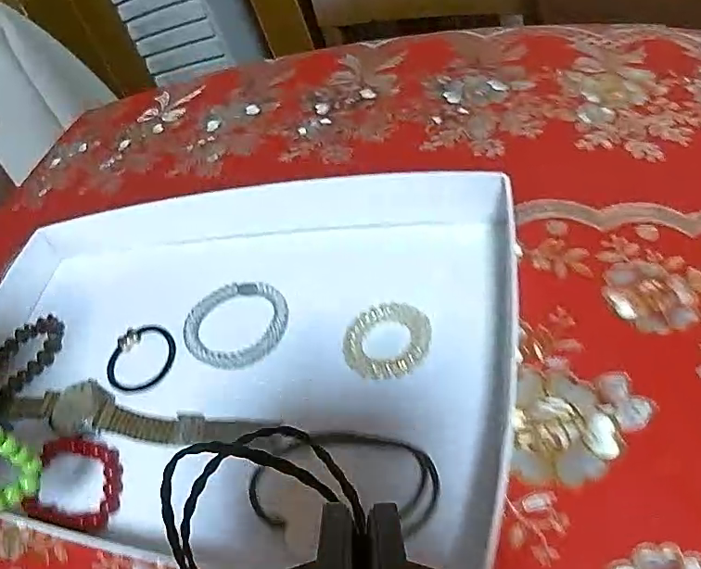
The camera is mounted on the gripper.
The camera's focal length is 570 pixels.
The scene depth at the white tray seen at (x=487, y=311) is 0.270 metres.
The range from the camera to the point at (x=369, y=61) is 0.487 metres.
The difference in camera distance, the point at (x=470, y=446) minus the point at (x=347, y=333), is -0.055 metres.
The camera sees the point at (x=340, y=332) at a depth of 0.284 metres.
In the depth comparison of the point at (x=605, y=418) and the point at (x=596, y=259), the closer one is the point at (x=605, y=418).
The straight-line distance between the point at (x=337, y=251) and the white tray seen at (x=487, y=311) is 0.095 metres.
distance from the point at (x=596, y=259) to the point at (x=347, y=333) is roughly 0.135 metres
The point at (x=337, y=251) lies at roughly 0.323 metres from the camera.
